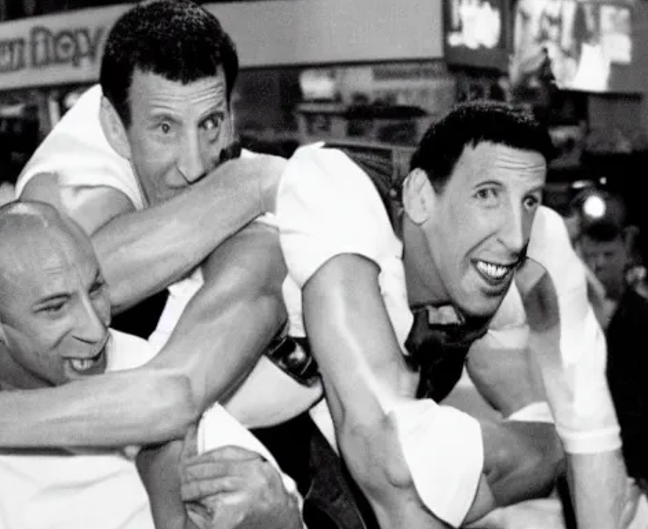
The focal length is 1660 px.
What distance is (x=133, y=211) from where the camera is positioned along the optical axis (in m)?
3.63

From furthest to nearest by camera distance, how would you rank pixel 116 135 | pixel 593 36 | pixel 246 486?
pixel 593 36, pixel 116 135, pixel 246 486

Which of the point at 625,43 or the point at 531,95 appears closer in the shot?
the point at 531,95

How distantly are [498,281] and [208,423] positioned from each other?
27.7 inches

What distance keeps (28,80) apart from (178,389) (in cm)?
2703

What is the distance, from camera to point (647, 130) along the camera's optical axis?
108 feet

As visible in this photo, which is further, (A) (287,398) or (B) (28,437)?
(A) (287,398)

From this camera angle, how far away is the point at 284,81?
82.5 ft

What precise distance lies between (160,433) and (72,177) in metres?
0.98

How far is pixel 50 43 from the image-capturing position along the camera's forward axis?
28.7m

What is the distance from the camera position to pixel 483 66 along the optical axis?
25.1 metres

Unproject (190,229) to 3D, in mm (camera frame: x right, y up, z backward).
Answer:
(-276, 73, -3446)

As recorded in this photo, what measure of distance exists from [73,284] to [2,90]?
28093 millimetres

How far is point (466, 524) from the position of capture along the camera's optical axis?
11.5 feet

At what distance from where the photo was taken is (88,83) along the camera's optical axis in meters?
27.6

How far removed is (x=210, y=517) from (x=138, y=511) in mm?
383

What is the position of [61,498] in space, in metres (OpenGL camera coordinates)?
(-0.46, -0.41, -2.92)

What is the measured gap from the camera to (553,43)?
2880 cm

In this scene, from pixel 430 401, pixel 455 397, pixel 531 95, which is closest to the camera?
pixel 430 401

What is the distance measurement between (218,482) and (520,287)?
4.32 ft

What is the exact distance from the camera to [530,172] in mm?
3309

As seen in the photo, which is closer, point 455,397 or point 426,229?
point 426,229

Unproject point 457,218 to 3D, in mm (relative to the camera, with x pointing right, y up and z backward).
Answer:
(264, 91, -3309)
